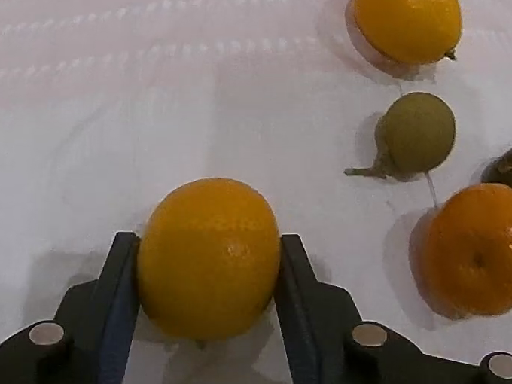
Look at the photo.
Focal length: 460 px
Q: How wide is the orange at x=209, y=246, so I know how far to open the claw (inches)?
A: Roughly 1.3 inches.
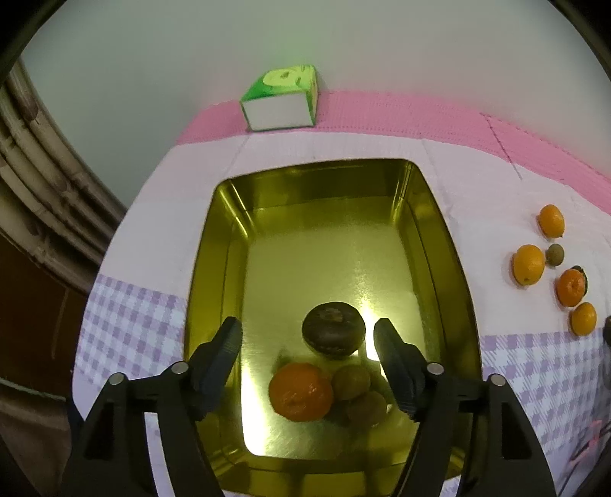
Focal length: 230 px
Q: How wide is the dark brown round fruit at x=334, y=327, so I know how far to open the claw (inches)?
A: Roughly 1.6 inches.
